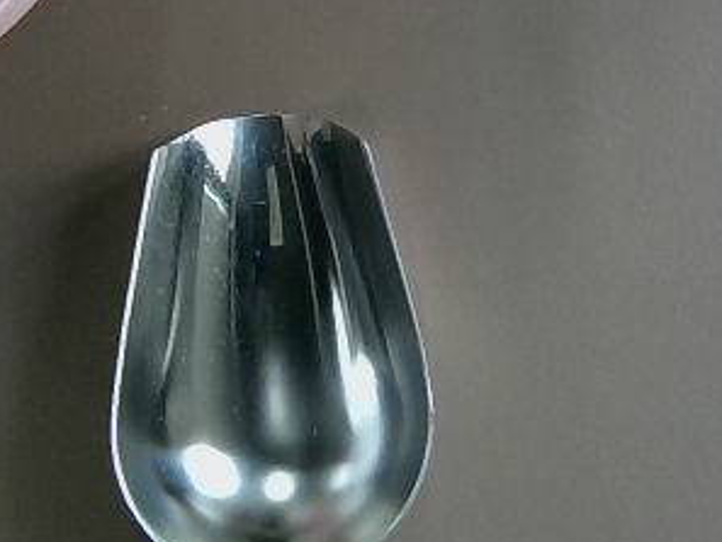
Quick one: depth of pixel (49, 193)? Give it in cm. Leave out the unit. 38.4
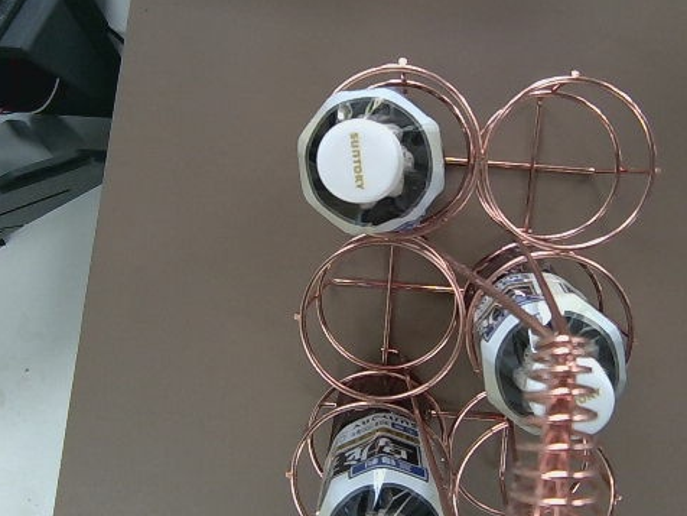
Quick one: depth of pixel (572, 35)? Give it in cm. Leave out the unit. 42.8
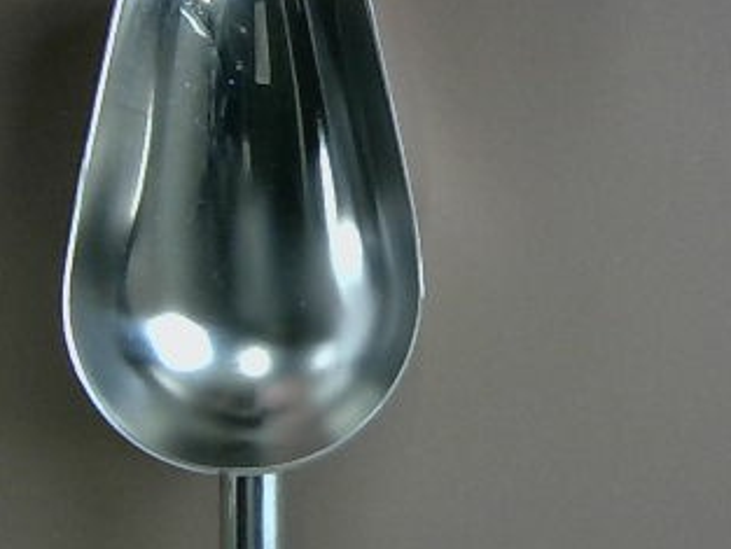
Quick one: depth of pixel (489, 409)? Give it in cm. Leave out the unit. 34.9
